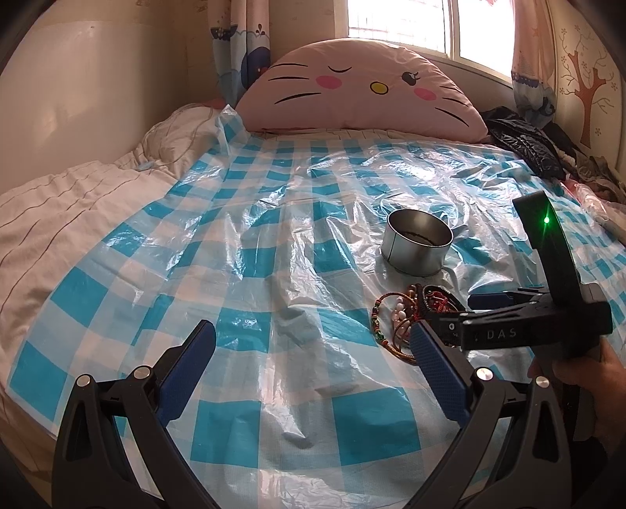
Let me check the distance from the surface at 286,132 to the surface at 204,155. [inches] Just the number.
16.3
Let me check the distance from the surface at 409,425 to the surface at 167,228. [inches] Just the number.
15.3
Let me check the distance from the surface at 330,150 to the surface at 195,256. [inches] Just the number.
23.3
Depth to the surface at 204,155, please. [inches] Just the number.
22.0
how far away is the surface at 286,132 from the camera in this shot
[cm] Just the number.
86.1
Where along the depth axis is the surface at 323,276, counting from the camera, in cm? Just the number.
29.2
